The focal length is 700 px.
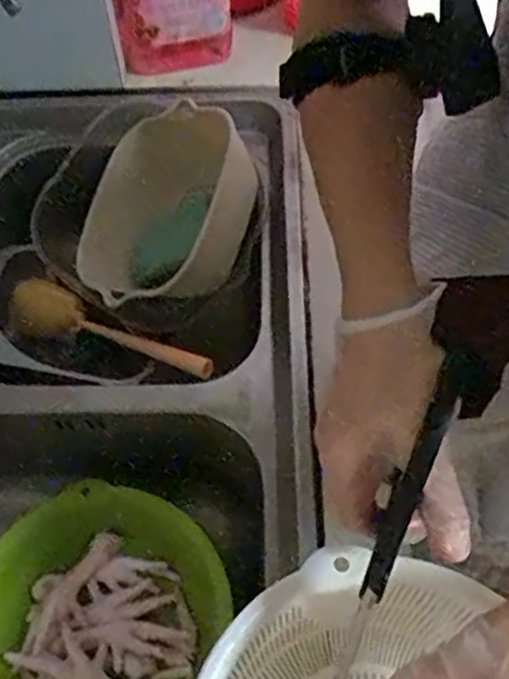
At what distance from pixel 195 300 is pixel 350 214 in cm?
31.1

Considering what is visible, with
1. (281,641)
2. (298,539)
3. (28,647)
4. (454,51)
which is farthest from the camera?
(28,647)

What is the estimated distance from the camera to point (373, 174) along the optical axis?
41.0 centimetres

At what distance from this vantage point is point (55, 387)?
63.9 centimetres

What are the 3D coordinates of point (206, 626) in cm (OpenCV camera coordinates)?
(-4.6, 27.6, 66.8)

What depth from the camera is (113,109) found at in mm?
774

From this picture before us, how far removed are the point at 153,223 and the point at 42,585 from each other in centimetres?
38.9

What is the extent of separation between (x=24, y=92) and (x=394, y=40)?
563 millimetres

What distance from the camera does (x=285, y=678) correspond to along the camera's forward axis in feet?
1.527

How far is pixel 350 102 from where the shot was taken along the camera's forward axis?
403 mm

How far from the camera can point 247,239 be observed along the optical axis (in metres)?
0.705

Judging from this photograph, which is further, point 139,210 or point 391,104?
point 139,210

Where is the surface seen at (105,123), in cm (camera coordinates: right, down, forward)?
(-16.4, -23.6, 75.9)

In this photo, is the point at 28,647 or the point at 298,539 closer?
the point at 298,539

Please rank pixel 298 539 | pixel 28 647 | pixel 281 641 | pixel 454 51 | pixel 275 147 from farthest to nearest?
pixel 275 147, pixel 28 647, pixel 298 539, pixel 281 641, pixel 454 51

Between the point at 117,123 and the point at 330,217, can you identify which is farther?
the point at 117,123

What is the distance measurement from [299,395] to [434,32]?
0.292 m

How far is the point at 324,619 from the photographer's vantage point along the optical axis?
0.483 m

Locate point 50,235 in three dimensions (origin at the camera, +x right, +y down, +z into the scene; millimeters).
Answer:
(-222, -113, 748)

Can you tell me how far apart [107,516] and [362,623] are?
0.305 metres

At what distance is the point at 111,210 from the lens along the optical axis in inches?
29.70

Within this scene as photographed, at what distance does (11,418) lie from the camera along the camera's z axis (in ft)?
2.021

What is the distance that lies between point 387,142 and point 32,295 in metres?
0.469
